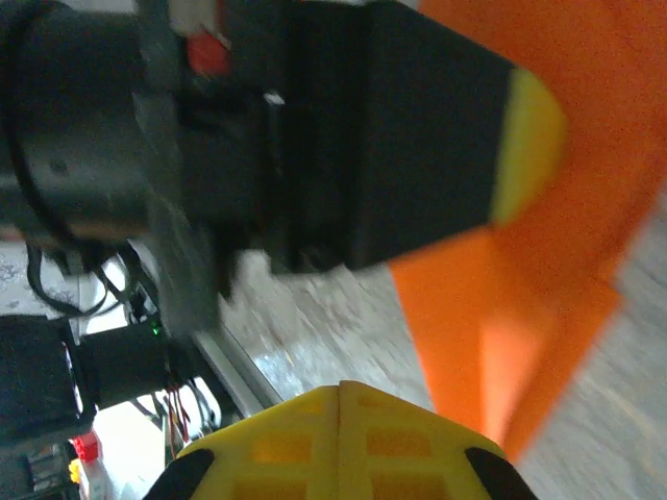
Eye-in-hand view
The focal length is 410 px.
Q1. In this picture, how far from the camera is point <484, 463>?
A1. 5.9 cm

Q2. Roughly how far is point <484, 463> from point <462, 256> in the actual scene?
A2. 9.4 cm

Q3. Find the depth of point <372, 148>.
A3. 8.6 cm

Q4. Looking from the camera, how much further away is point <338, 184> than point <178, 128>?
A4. 3.2 cm

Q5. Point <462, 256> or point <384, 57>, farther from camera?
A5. point <462, 256>

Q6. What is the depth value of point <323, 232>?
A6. 9.9 cm

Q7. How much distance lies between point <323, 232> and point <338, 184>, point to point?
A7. 1.3 cm

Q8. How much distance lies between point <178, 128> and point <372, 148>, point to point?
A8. 4.0 cm

